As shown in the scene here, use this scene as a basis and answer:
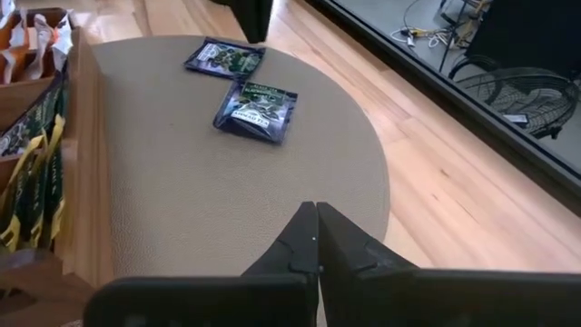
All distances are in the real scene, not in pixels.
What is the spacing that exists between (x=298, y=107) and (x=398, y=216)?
0.454 feet

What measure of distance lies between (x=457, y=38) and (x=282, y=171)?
254.6 cm

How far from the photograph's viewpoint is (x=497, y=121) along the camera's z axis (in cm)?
26.8

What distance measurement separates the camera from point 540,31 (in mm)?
1490

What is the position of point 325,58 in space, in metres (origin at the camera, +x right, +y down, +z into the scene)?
(0.045, -0.128, 0.353)

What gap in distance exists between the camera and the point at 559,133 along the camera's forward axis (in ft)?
3.98

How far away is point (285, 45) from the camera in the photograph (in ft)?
1.20

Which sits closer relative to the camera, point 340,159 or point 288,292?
point 288,292

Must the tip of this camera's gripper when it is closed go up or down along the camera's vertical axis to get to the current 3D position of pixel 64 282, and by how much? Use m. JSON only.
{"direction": "down", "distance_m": 0.034}

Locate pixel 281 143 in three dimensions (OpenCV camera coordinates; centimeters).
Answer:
(-0.5, -1.9, 25.4)

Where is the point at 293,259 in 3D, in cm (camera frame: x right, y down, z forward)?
(0.1, 2.0, 6.4)

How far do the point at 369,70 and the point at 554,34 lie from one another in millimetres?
1745

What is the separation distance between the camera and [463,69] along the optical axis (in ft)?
5.86

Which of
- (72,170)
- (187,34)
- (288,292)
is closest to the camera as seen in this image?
(288,292)

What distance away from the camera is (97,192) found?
0.18 m

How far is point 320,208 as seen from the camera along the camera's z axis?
0.329 ft

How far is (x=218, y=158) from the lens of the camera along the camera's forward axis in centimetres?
23.8

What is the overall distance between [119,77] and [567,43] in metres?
1.98

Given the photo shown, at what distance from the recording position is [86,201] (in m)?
0.16

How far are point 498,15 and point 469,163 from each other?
1920 millimetres

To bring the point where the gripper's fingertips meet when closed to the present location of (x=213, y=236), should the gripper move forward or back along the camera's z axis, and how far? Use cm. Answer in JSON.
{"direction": "forward", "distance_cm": 8.5}

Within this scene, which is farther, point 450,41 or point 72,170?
point 450,41

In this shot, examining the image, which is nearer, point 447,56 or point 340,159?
point 340,159

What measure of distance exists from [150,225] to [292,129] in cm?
14.0

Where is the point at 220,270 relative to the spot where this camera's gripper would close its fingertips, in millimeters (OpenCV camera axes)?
(-52, 46, 71)

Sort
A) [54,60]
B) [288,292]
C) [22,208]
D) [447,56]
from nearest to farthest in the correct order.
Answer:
1. [288,292]
2. [22,208]
3. [54,60]
4. [447,56]

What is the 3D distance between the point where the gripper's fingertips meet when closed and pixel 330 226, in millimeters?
26
